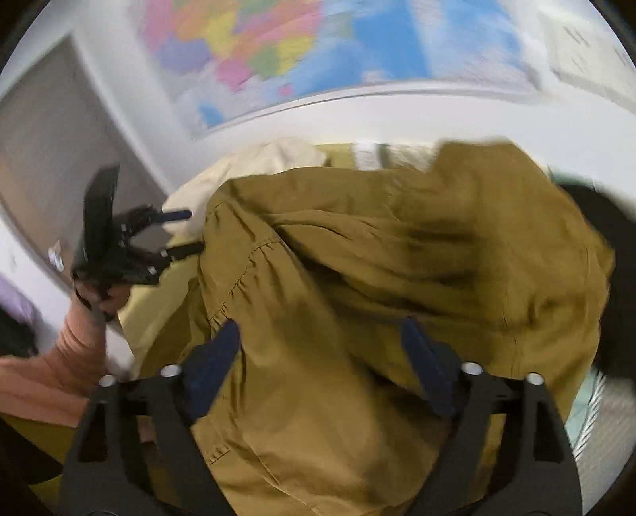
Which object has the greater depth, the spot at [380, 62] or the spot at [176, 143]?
spot at [176, 143]
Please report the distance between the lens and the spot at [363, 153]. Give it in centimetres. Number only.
39.1
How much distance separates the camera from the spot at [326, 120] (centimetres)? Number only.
38.6
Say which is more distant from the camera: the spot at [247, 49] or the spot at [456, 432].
spot at [247, 49]
